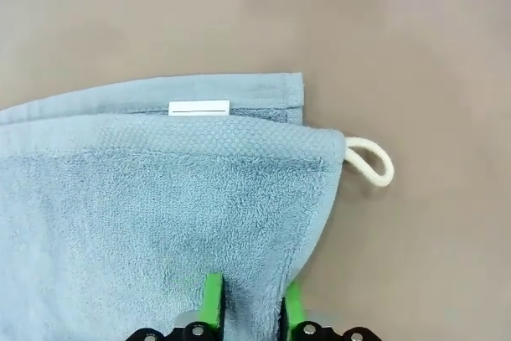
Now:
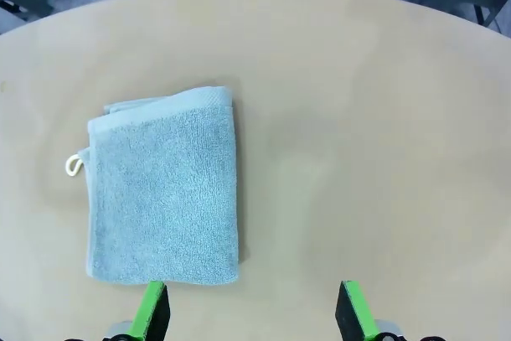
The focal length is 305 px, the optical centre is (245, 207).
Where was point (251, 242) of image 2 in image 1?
hidden
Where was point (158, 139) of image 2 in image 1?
[28, 183]
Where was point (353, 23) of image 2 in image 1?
out of view
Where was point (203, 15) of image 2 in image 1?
out of view
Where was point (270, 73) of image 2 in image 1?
[188, 28]
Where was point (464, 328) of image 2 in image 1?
out of view
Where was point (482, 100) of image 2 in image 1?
out of view
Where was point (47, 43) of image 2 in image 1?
out of view
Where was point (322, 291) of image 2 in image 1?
out of view
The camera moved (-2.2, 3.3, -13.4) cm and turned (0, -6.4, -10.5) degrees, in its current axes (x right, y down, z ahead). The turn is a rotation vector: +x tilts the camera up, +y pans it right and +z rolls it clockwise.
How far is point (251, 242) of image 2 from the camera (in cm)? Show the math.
In image 1: hidden, so can't triangulate
Estimated depth ≈ 30.4 cm
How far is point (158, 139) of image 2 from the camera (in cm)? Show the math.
In image 1: (28, 183)
Lens distortion: too large to triangulate
Estimated depth ≈ 30.1 cm
